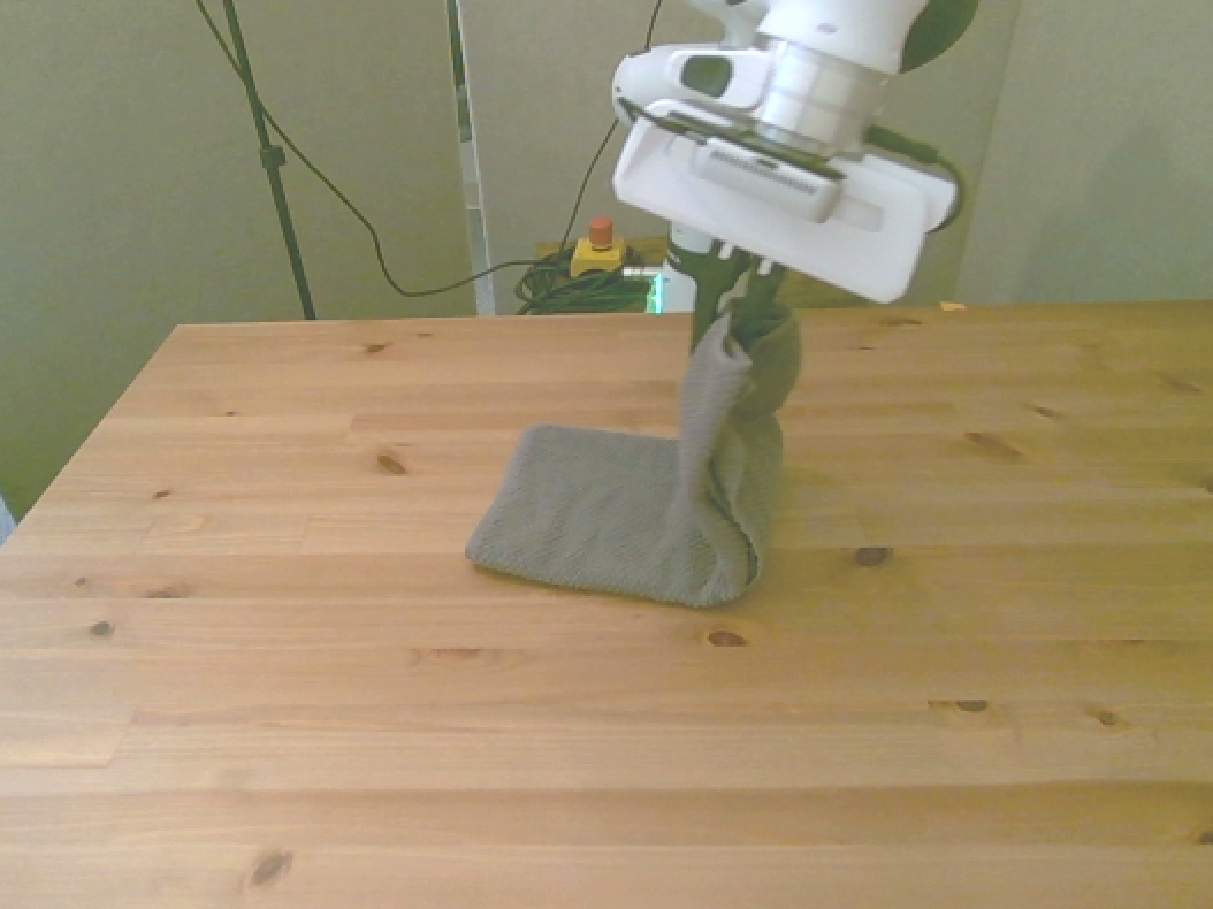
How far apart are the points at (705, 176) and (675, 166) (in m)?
0.02
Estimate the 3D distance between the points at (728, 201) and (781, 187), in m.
0.03
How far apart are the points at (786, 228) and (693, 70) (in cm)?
11.2
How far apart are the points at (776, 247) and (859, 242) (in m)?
0.05
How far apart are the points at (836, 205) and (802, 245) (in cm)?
3.1
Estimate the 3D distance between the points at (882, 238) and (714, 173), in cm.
11.1
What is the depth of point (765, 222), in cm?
56.5
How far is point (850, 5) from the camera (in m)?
0.49
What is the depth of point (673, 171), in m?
0.58
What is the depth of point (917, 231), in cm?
53.4
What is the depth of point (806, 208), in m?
0.55
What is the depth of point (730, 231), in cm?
57.5
